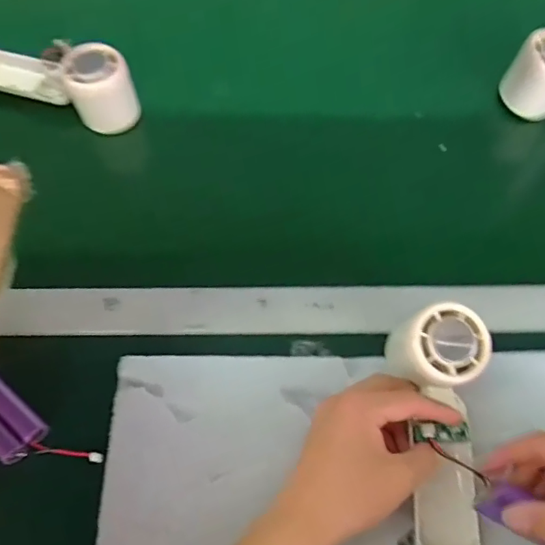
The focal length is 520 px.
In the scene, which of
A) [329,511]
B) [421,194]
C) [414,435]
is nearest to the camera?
[329,511]

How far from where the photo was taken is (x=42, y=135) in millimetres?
636

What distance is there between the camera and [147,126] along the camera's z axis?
27.23 inches

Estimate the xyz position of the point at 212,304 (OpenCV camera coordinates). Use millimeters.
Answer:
(-48, 28, 423)

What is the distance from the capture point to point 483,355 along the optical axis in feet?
1.098

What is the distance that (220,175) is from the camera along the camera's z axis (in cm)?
67.9

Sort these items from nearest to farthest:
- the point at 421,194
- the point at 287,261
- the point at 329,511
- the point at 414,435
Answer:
the point at 329,511
the point at 414,435
the point at 421,194
the point at 287,261

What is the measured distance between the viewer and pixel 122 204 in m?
0.667

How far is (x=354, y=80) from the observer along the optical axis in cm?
58.7

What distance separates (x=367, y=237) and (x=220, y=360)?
0.899 ft

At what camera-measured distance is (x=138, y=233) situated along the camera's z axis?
0.675 m

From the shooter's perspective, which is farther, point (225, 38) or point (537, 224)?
point (225, 38)

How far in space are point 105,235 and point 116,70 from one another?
22.4cm

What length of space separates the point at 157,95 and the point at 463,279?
43.3 cm

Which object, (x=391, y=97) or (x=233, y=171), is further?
(x=233, y=171)

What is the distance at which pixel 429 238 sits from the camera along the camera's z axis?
0.546m

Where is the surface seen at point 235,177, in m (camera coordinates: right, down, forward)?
(-0.045, -0.115, 0.673)

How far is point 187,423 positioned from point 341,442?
12.7cm

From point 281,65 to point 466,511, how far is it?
20.31 inches

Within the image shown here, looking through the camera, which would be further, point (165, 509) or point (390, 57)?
point (390, 57)

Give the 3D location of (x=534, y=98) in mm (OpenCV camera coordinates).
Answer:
(247, -162, 509)

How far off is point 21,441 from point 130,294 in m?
0.137

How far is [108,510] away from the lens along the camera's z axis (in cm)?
34.0
